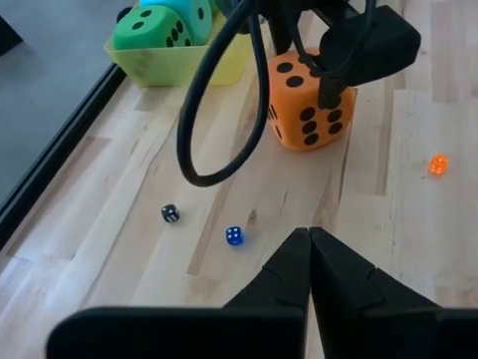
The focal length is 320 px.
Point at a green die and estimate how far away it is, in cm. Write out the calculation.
Location: (151, 28)
Opposite edges: (115, 29), (184, 24)
Apparent span = √((184 − 115)² + (29 − 24)²) = 69 px
Real span ≈ 9.1 cm
Depth = focal length × real span ÷ apparent span = 320 × 9.1 ÷ 69 = 42.2 cm
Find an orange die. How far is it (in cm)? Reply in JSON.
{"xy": [437, 168], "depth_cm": 31.7}
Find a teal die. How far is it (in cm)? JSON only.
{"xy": [198, 21], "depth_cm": 47.8}
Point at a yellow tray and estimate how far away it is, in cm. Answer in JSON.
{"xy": [162, 66], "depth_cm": 43.9}
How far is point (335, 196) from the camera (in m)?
0.33
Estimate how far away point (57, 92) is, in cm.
208.7
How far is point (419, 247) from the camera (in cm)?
28.3
